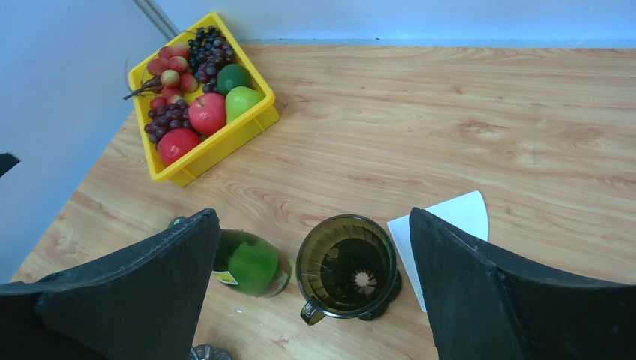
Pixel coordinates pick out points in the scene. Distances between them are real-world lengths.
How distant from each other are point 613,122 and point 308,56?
1.570 ft

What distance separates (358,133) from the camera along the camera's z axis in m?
0.502

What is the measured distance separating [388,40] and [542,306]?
0.602m

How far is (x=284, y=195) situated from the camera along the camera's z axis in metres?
0.497

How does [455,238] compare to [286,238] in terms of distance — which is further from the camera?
[286,238]

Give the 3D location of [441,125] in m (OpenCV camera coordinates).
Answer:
(0.180, -0.075, 0.457)

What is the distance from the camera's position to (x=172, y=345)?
0.337 feet

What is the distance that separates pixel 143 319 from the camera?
8.5 centimetres

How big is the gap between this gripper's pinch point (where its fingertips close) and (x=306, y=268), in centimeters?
21.2

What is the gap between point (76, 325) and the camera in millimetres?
62

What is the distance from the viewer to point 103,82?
0.746 meters

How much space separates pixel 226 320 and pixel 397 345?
0.226m

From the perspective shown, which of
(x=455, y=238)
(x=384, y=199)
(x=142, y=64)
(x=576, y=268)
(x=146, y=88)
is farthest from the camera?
(x=142, y=64)

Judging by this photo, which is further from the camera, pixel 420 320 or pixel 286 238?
pixel 286 238

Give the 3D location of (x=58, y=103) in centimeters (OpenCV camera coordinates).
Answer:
(-54.8, -15.9, 68.2)

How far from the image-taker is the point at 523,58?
0.462 meters

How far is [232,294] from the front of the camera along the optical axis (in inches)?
17.63

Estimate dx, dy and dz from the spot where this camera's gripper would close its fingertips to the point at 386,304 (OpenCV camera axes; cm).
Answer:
(8.5, 12.1, 20.6)

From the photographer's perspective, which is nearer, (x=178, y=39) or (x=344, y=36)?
(x=344, y=36)

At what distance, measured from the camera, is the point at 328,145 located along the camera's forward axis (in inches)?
20.09

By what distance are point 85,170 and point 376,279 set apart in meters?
0.731

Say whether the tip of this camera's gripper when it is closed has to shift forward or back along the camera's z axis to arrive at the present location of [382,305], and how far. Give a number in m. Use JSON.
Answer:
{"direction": "forward", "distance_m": 0.197}

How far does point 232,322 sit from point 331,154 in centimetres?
27.6

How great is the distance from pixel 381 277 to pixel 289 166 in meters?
0.238

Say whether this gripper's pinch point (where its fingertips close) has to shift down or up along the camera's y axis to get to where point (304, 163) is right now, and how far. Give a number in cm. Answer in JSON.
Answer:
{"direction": "up", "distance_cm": 4.2}

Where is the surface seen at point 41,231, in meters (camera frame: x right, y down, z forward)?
(-0.599, 0.117, 0.698)

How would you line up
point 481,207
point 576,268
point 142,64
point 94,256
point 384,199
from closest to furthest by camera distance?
point 576,268 < point 481,207 < point 384,199 < point 94,256 < point 142,64
